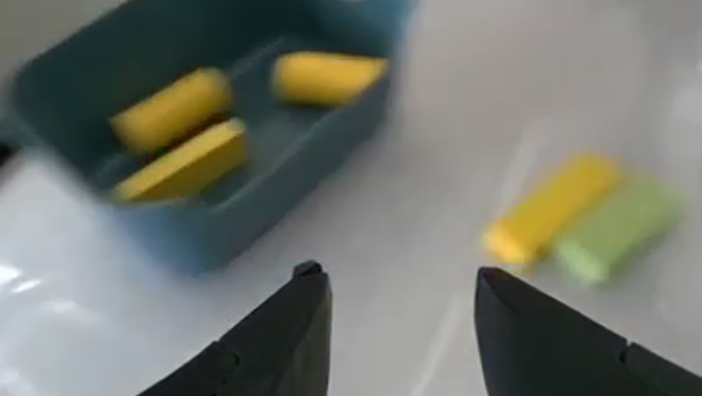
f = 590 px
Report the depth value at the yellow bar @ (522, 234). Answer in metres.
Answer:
0.296
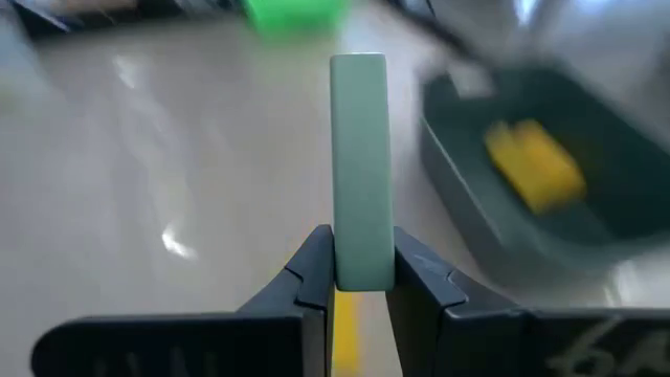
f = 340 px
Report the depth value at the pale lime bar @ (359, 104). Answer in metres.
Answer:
0.086
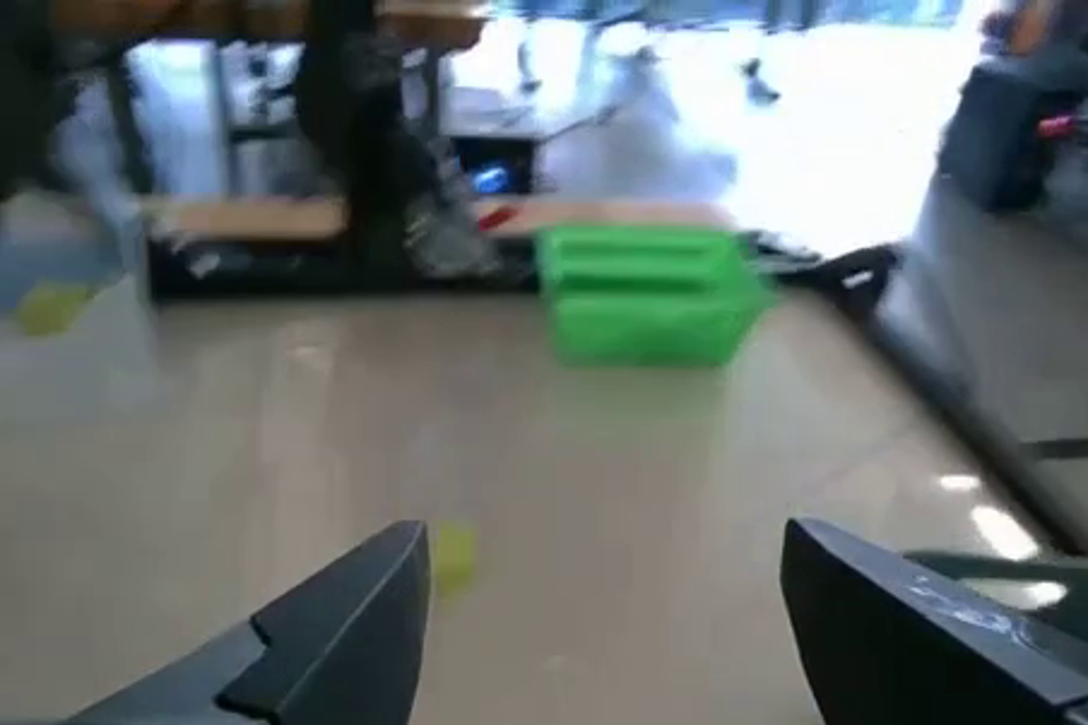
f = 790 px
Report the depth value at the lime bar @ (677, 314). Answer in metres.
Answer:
0.518
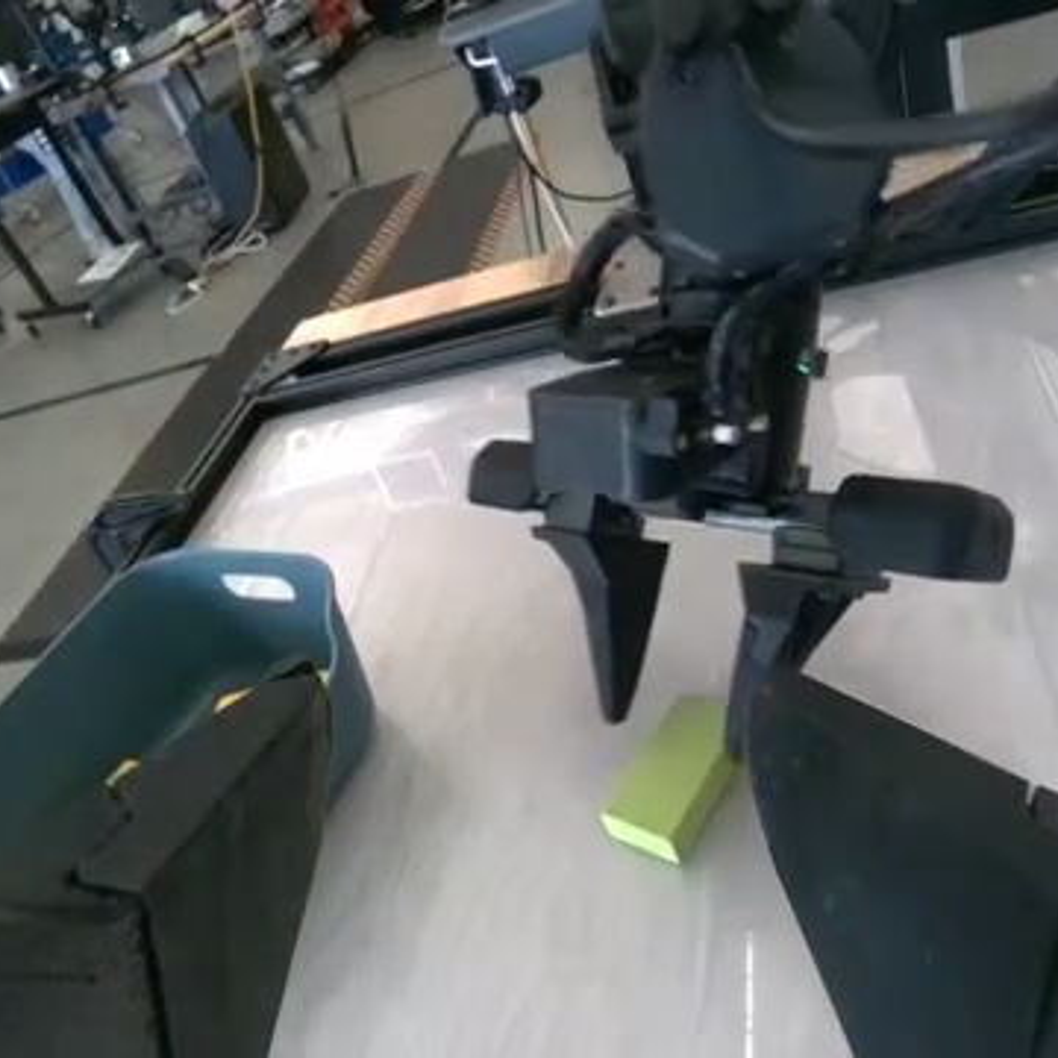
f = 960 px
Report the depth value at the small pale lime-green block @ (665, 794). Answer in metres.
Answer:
0.342
